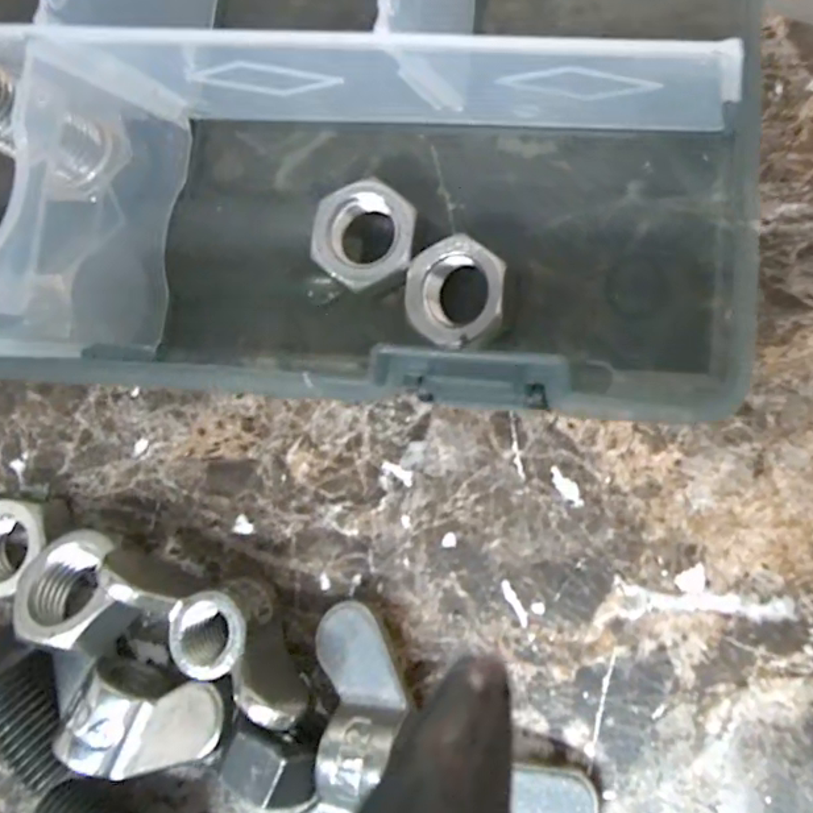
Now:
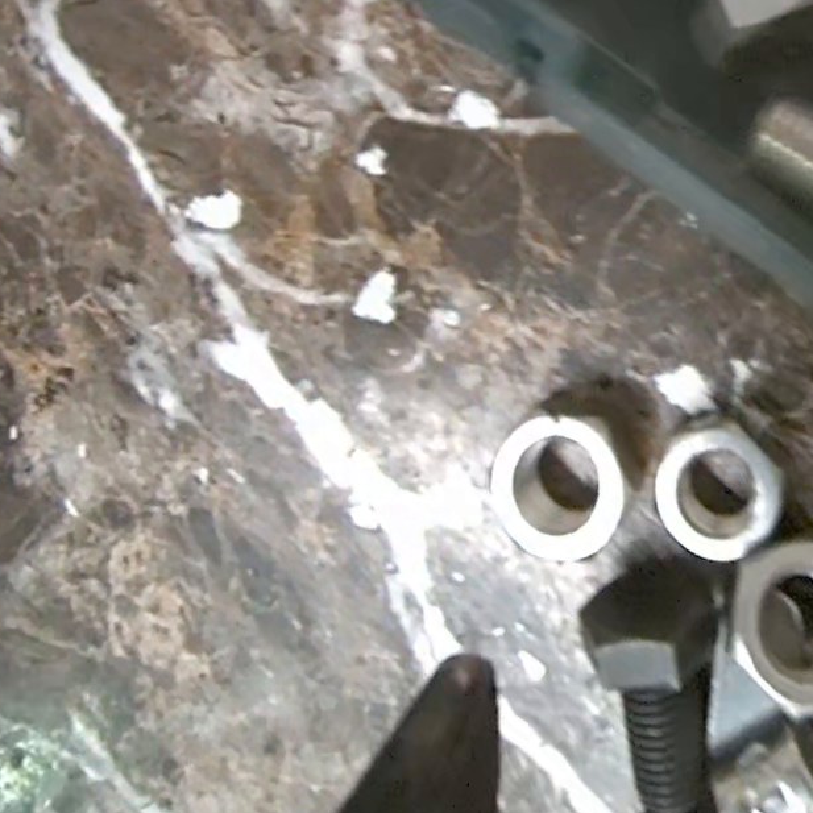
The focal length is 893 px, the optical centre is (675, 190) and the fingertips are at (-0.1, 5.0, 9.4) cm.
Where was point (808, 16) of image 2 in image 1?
out of view
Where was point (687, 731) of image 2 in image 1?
[34, 723]
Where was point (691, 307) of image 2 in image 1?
out of view
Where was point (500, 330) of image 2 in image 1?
out of view
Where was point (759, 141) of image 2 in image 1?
out of view
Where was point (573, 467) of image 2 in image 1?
out of view
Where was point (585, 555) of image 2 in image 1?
out of view
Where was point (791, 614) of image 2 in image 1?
[53, 588]
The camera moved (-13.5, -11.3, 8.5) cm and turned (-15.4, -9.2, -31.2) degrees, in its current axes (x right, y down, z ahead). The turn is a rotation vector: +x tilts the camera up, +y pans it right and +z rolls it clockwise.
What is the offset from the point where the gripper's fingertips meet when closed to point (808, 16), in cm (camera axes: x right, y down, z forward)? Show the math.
Match in image 1: out of view, so can't triangulate
Depth ≈ 14.3 cm
Right of the camera ≈ 2.1 cm
Down from the camera ≈ -2.6 cm
Offset = (right, down, depth) - fingertips = (2.1, -2.6, 14.3) - (-0.1, 5.0, 9.4) = (2.2, -7.6, 4.9) cm
Between the fingers? no
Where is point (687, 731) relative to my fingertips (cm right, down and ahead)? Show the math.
Match in image 1: (34, 723)
Lens distortion: small
With the camera's turn undone = (34, 723) rotated by (15.4, 9.2, 31.2) degrees = (165, 115)
Disparity in y = 115 - 731 = -616 px
Pixels from centre = 115 - 190 = -75 px
Depth = (focal length * move down - pixels from centre * move ahead) / disparity = (893 * (-11.3) - (-75) * 8.5) / (-616) = (-10090.9 - (-637.5)) / (-616) = -9453.4 / (-616) = 15.3 cm
Right of the camera ≈ 0.2 cm
Down from the camera ≈ 8.7 cm
Offset = (right, down, depth) - fingertips = (0.2, 8.7, 15.3) - (-0.1, 5.0, 9.4) = (0.3, 3.7, 5.9) cm
Between the fingers? no
